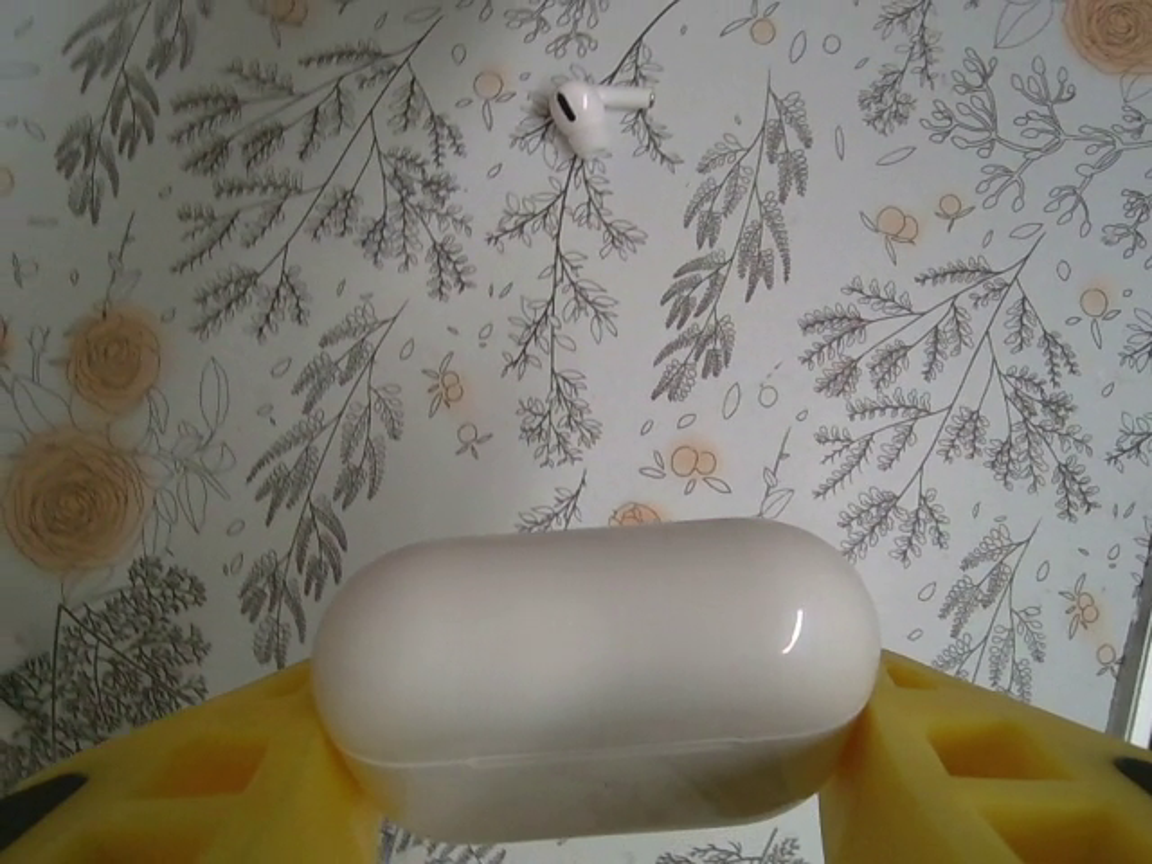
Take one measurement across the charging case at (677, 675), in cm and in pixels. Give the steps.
Actual size ~ 5.4 cm
Edges: (316, 703), (878, 661)
Size in pixels = sqrt((878 - 316)**2 + (703 - 661)**2) = 564 px
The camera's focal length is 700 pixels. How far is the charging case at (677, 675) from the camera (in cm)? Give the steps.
Depth = focal length * actual size / size in pixels = 700 * 5.4 / 564 = 6.7 cm
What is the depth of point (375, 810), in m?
0.082
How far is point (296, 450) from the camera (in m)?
0.203
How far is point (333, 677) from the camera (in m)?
0.065
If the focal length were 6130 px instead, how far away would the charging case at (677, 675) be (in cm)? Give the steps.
Depth = focal length * actual size / size in pixels = 6130 * 5.4 / 564 = 58.7 cm
